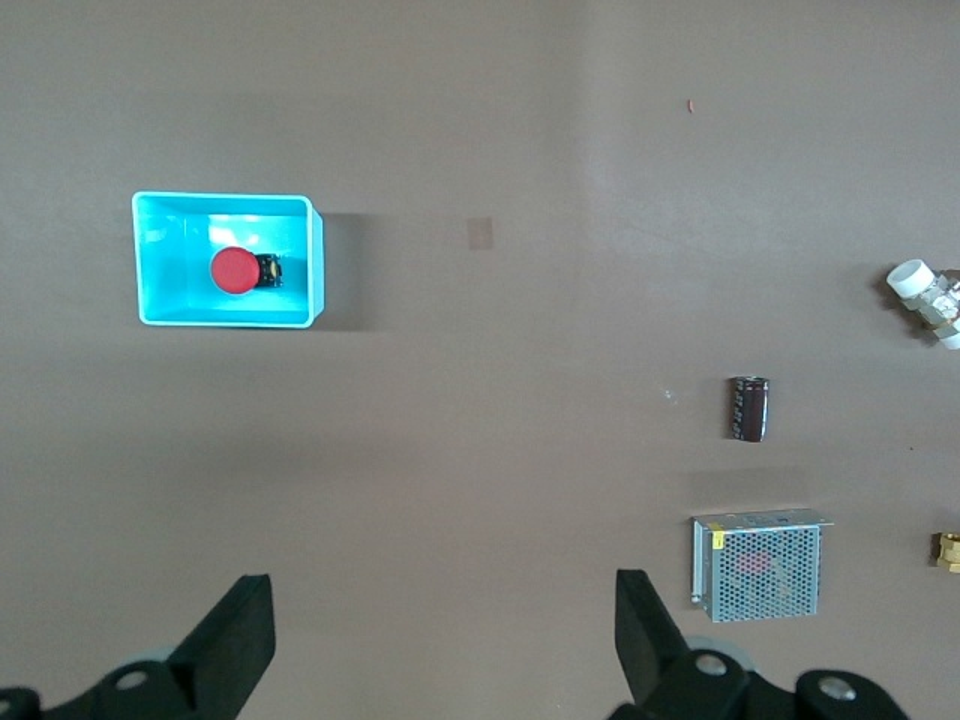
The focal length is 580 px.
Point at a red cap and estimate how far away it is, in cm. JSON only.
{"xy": [234, 269], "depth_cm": 47.7}
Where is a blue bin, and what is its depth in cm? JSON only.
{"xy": [182, 228], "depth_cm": 53.9}
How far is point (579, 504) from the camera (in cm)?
59.5
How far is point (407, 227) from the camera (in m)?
0.549
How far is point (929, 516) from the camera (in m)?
0.611
